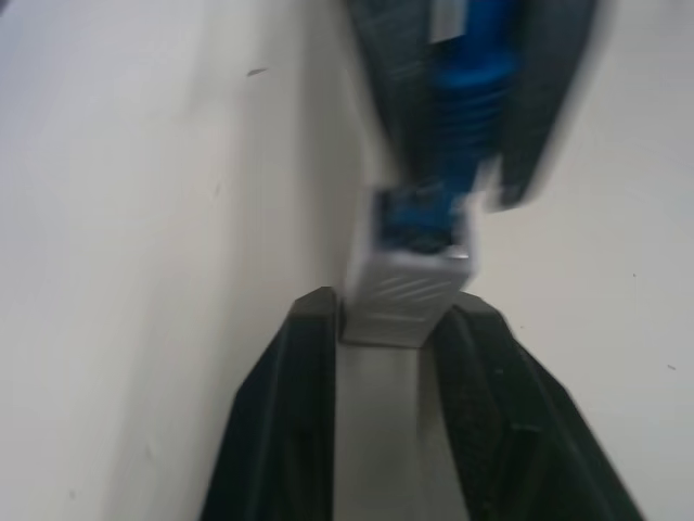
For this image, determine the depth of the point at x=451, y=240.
2.8in from the camera.
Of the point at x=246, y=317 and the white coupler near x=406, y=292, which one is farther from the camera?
The point at x=246, y=317 is the farther one.
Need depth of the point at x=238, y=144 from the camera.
5.1in or so.
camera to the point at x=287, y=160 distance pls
It's about 5.0in away.
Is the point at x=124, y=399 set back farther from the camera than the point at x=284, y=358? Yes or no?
yes
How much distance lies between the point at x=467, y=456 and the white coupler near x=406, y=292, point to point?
Roughly 1.1in in a straight line.
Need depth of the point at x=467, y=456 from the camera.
I'd say 2.7in.
